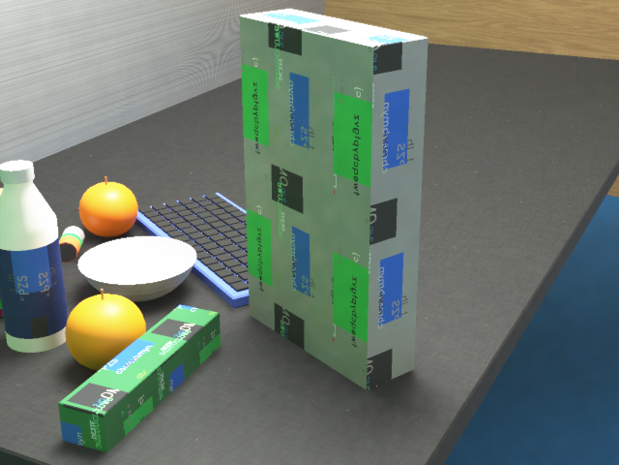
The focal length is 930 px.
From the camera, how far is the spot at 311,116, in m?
~0.801 metres
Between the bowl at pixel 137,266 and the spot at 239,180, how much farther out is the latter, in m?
~0.301 metres
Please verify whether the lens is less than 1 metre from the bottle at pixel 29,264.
yes
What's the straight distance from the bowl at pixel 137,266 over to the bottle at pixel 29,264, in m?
~0.205 metres
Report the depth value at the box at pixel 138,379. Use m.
~0.785 metres
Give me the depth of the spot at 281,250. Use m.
~0.891 metres
